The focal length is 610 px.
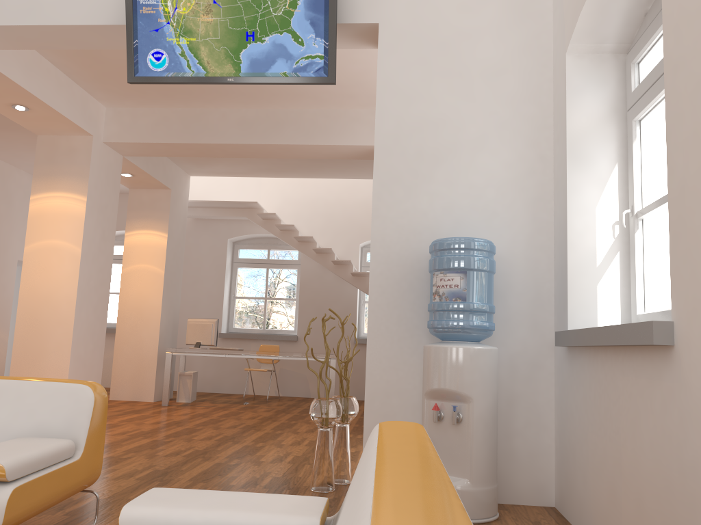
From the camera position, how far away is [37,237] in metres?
6.40

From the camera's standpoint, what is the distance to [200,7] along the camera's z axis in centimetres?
393

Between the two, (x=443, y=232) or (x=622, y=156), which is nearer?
(x=622, y=156)

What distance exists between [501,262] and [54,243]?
483cm

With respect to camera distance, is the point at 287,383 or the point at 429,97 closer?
the point at 429,97

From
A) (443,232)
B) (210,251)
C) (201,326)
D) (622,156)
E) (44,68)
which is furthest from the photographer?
(210,251)

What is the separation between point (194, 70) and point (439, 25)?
1629mm

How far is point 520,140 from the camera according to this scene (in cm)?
381

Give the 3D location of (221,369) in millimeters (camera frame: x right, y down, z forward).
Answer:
(-2172, 1803, 10219)

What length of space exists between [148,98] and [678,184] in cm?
567

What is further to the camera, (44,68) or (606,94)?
(44,68)

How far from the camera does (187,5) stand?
394cm

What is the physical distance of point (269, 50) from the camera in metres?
3.93

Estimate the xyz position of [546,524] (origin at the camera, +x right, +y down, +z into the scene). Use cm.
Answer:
(101, 135, 313)

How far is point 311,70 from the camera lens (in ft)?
12.8

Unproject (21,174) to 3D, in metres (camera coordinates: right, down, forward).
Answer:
(-5.15, -1.38, 9.50)

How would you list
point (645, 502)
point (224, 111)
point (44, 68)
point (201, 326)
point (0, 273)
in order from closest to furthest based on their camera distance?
point (645, 502) < point (44, 68) < point (224, 111) < point (201, 326) < point (0, 273)

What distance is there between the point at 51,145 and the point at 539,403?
222 inches

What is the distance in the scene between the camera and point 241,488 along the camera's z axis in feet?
11.9

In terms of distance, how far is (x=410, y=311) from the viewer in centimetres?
372

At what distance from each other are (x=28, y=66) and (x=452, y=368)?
4.63 metres

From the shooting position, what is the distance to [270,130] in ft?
21.5

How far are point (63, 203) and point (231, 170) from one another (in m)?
3.00
